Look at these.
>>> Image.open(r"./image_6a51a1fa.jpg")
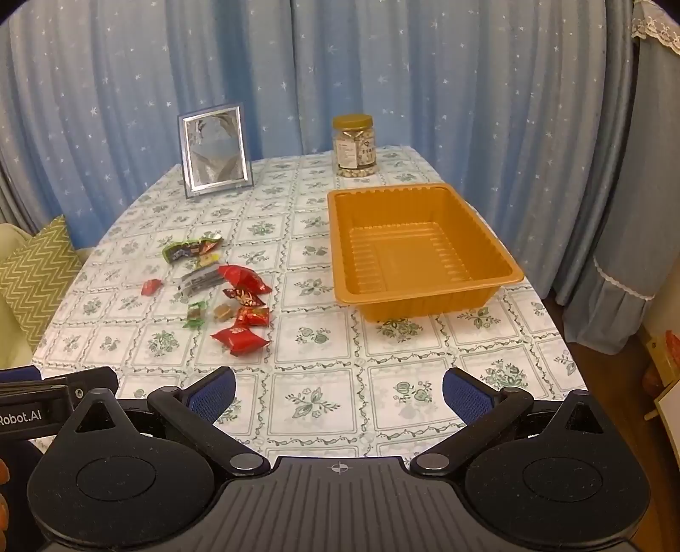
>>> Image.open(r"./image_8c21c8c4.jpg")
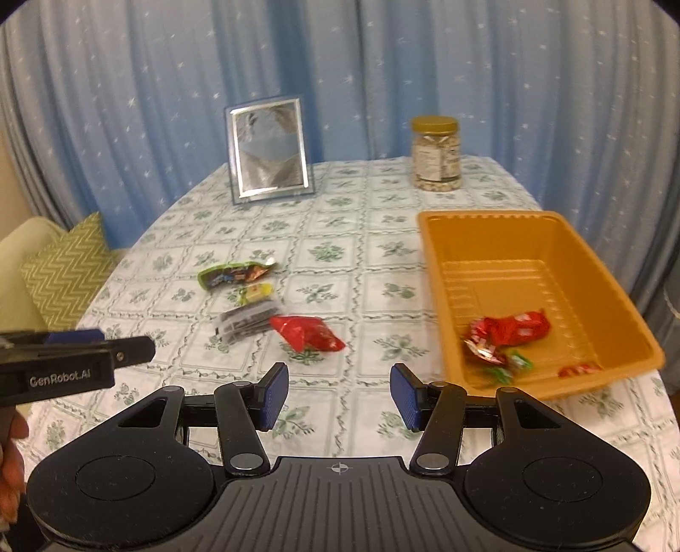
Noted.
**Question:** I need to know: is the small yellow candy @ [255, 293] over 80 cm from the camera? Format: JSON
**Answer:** {"value": false}

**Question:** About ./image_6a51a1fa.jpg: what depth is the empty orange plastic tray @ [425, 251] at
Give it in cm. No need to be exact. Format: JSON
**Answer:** {"value_cm": 48}

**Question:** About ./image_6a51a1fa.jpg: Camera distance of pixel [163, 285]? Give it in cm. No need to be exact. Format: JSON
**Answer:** {"value_cm": 47}

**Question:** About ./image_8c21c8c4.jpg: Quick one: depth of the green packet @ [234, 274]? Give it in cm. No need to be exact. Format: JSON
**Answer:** {"value_cm": 42}

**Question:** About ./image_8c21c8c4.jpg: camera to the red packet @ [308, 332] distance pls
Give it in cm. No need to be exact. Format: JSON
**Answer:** {"value_cm": 30}

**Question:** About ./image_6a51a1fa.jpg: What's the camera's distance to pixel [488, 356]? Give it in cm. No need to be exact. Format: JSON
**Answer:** {"value_cm": 32}

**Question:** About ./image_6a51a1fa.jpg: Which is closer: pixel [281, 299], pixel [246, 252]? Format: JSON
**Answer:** {"value": "pixel [281, 299]"}

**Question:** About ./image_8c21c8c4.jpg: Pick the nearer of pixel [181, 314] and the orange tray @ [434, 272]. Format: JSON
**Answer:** {"value": "orange tray @ [434, 272]"}

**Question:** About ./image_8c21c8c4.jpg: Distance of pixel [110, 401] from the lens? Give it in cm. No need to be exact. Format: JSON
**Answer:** {"value_cm": 29}

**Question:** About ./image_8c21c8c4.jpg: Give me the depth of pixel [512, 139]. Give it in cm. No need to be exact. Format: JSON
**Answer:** {"value_cm": 77}

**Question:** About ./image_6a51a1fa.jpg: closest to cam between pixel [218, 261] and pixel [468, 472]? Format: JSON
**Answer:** {"value": "pixel [468, 472]"}

